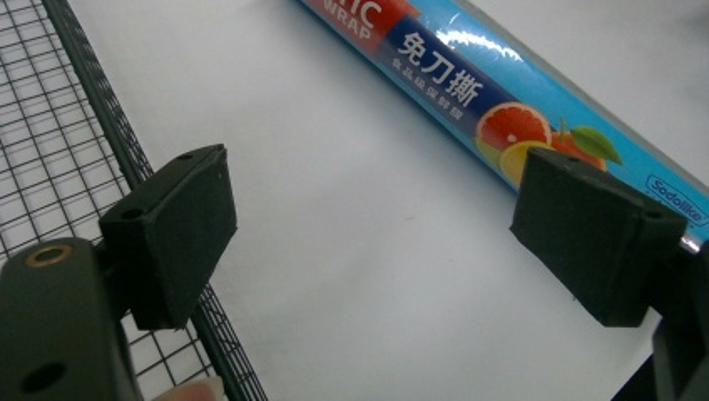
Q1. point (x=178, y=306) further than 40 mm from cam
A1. yes

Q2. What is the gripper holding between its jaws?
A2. Nothing, the jaws are open

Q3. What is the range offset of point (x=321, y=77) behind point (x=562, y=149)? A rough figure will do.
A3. Roughly 55 mm.

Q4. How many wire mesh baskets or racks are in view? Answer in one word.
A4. One

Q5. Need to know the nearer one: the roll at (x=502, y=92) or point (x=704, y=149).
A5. The roll at (x=502, y=92).

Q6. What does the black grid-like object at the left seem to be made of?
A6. It seems to be made of black metal wire mesh.

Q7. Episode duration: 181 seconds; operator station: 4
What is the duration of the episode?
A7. 181 seconds

